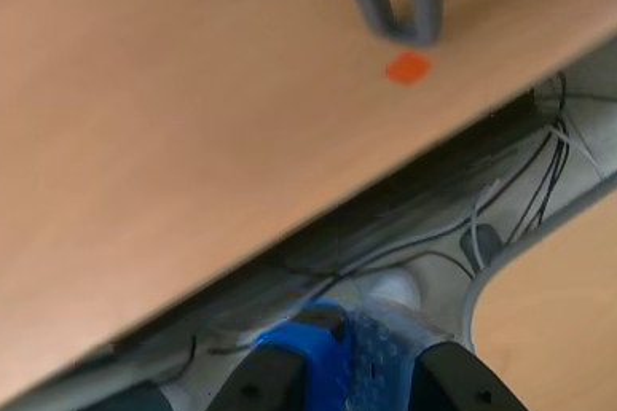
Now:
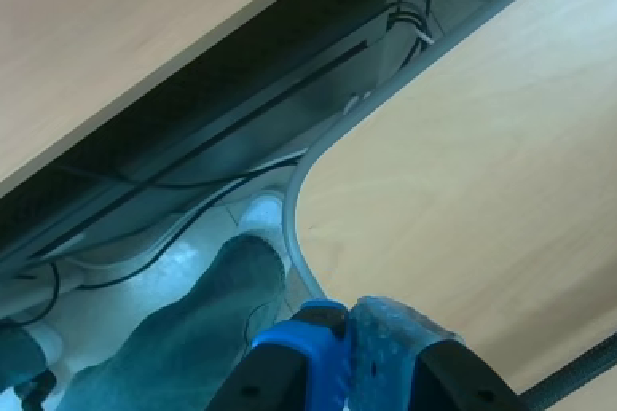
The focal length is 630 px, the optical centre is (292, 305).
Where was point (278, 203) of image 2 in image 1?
[404, 283]
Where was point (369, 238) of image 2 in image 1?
[541, 345]
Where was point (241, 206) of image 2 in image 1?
[367, 282]
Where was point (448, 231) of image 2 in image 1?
out of view
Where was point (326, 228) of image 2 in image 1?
[500, 334]
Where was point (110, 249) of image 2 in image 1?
[241, 316]
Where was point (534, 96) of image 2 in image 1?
out of view
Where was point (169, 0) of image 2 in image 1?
[368, 133]
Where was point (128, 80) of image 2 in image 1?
[327, 197]
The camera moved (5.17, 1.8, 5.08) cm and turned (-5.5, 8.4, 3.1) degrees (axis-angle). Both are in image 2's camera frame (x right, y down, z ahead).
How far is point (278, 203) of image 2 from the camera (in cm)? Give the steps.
Same point in image 1: (404, 283)
Lens distortion: small
Without the rotation = (404, 283) rotated by (5.5, -8.4, -3.1) degrees = (308, 219)
Disparity in x = 308 − 278 = 30 px
Pixels from centre = 308 − 292 = 16 px
Depth = (focal length × move right − pixels from centre × move ahead) / disparity = (630 × 5.17 − 16 × 5.08) / 30 = (3257.1 − 81.28) / 30 = 3175.82 / 30 = 105.9 cm
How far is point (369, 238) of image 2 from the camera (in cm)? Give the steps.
Same point in image 1: (541, 345)
Lens distortion: small
Without the rotation = (541, 345) rotated by (5.5, -8.4, -3.1) degrees = (439, 273)
Disparity in x = 439 − 369 = 70 px
Pixels from centre = 439 − 292 = 147 px
Depth = (focal length × move right − pixels from centre × move ahead) / disparity = (630 × 5.17 − 147 × 5.08) / 70 = (3257.1 − 746.76) / 70 = 2510.34 / 70 = 35.9 cm
